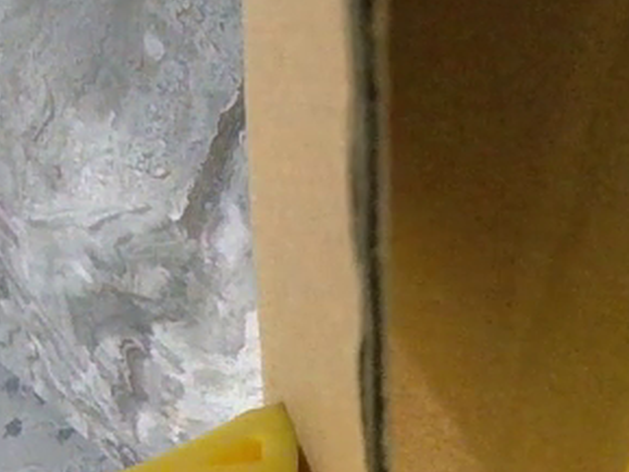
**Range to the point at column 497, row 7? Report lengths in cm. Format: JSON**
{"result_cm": 4.5}

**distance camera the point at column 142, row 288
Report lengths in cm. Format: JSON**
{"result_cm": 42.7}

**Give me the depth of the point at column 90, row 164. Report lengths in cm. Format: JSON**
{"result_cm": 38.8}

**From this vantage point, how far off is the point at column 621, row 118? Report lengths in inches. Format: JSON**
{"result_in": 1.9}

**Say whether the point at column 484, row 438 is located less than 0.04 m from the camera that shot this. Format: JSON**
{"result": false}

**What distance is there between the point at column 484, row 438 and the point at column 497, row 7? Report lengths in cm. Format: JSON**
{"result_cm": 3.3}

